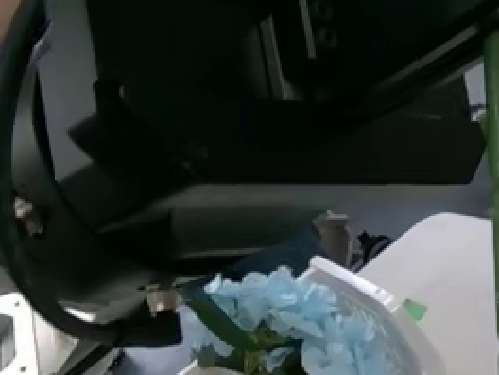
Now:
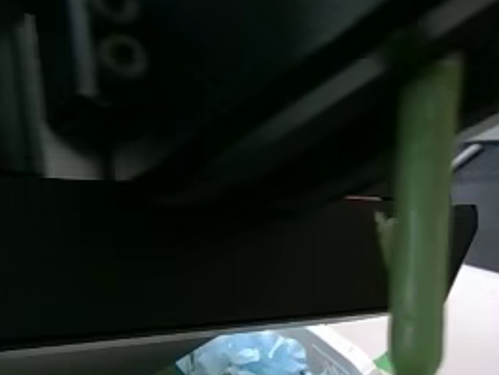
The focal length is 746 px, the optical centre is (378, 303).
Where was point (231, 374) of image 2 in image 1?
[272, 315]
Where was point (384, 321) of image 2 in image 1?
[404, 271]
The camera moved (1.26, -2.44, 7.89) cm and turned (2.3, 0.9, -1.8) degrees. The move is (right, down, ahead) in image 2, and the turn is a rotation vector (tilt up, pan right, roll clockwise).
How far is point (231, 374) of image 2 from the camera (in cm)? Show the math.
Match in image 1: (272, 315)
Lens distortion: small
With the camera's turn undone = (272, 315) rotated by (-2.3, -0.9, 1.8) degrees = (259, 342)
Parallax in y = 342 - 374 = -32 px
Pixels from centre = 342 - 303 = 39 px
Depth = (focal length · move down - pixels from centre · move ahead) / parallax = (746 · (-2.44) - 39 · 7.89) / (-32) = (-1820.24 - 307.71) / (-32) = -2127.95 / (-32) = 66.5 cm
